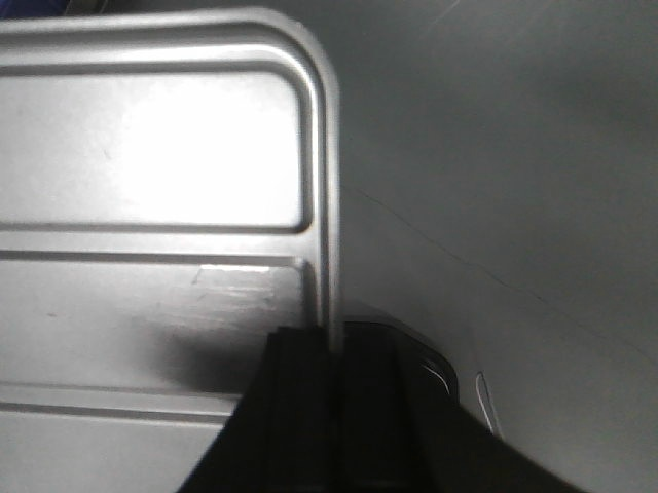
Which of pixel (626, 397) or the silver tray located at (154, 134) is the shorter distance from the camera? Pretty sure it's the silver tray located at (154, 134).
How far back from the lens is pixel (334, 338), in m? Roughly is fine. Estimated at 0.11 m.
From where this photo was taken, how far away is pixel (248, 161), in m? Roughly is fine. 0.11 m or so.
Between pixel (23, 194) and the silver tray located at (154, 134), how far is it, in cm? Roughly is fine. Around 4 cm, point to point.
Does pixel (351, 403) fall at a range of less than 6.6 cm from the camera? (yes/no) no
